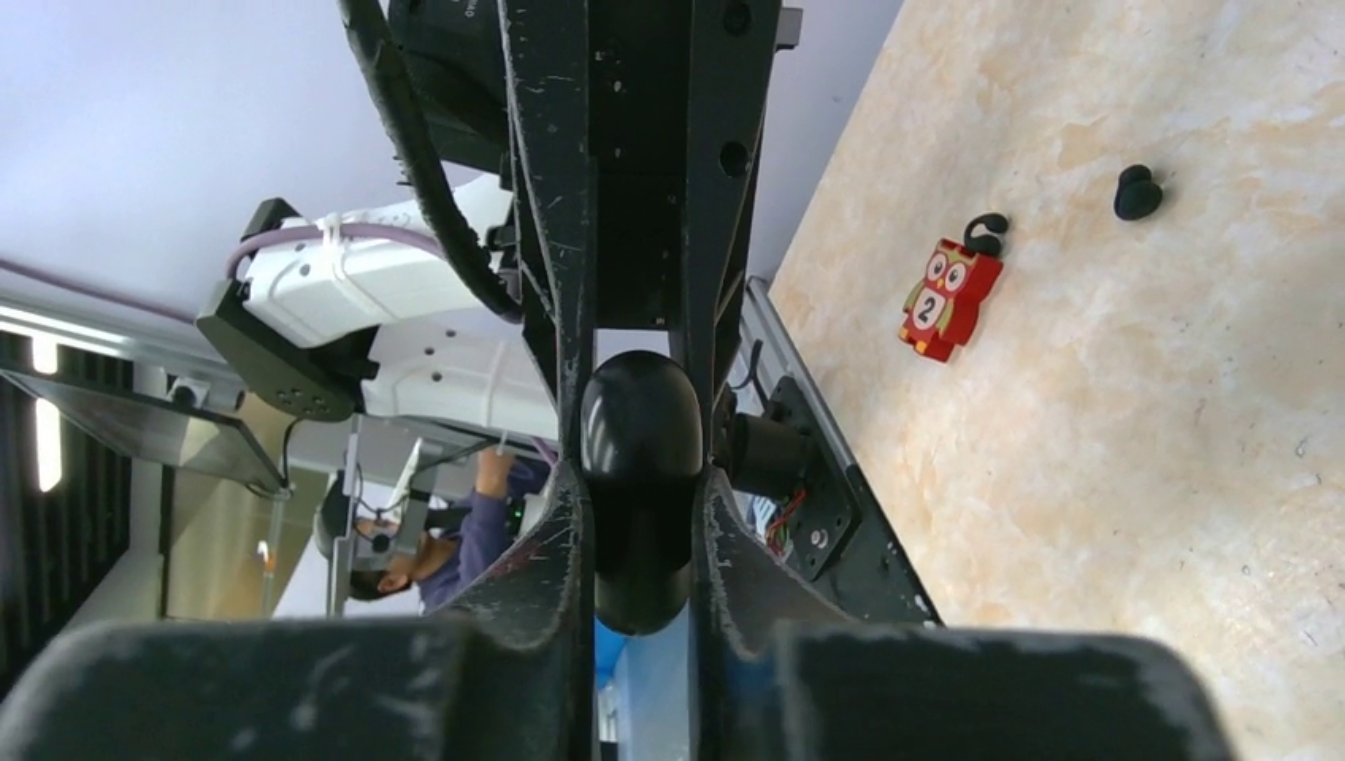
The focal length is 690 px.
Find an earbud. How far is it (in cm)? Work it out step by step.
Pixel: (1136, 202)
Edges: (1138, 165), (1138, 219)
Size in pixels = 219 - 165 = 54 px
Physical size ≈ 2.5 cm
Depth = focal length * physical size / size in pixels = 690 * 2.5 / 54 = 31.9 cm
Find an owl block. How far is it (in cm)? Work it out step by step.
Pixel: (946, 300)
Edges: (921, 355), (970, 250)
Size in pixels = sqrt((970 - 921)^2 + (355 - 250)^2) = 116 px
Physical size ≈ 6.9 cm
Depth = focal length * physical size / size in pixels = 690 * 6.9 / 116 = 41.0 cm
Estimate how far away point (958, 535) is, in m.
0.38
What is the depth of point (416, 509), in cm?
88.7
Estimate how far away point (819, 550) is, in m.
0.50
